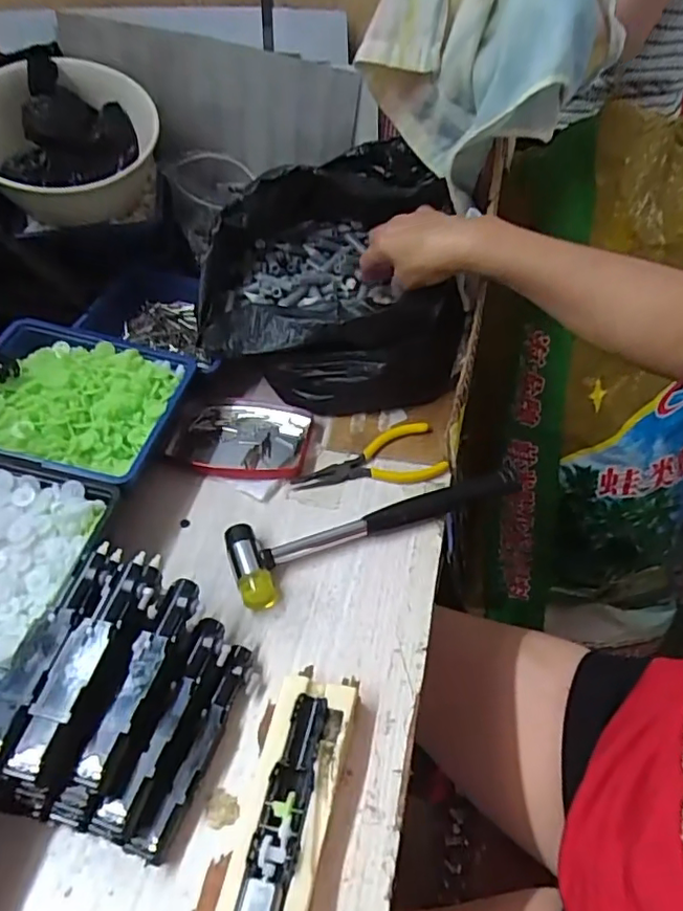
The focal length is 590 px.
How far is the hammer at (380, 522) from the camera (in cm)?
45.3
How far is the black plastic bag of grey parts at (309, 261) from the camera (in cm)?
55.8
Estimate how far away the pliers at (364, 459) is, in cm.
49.2
